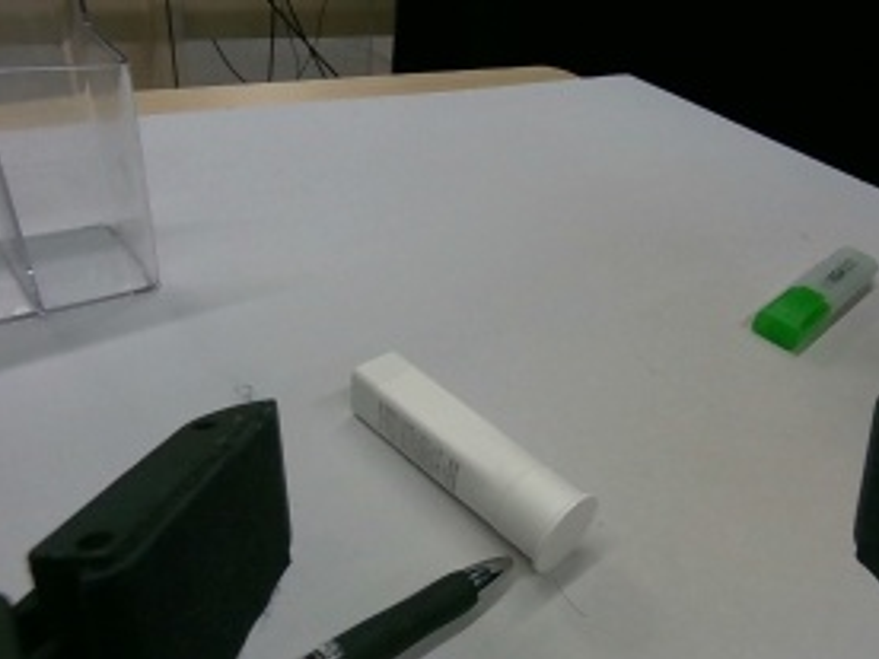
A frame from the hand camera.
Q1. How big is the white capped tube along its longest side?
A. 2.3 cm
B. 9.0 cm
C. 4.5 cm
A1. B. 9.0 cm

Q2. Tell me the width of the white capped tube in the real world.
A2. 2.4 cm

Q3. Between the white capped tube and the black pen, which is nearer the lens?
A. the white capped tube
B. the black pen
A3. B. the black pen

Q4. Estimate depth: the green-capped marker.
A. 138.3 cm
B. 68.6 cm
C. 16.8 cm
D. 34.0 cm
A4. D. 34.0 cm

